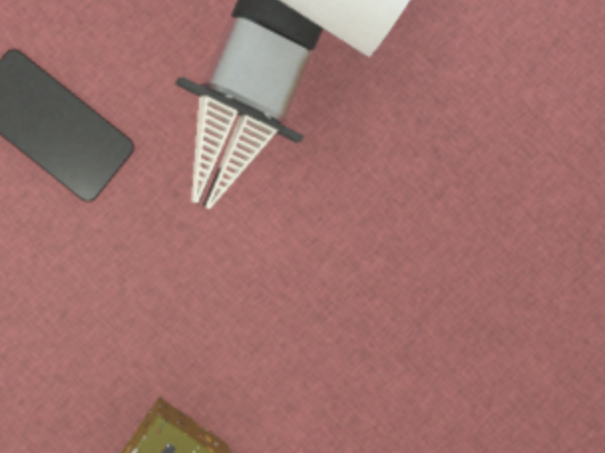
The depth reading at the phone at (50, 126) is 1.21 m.
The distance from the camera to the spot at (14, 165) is 1.22 m.
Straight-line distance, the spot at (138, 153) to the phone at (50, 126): 0.08 m.
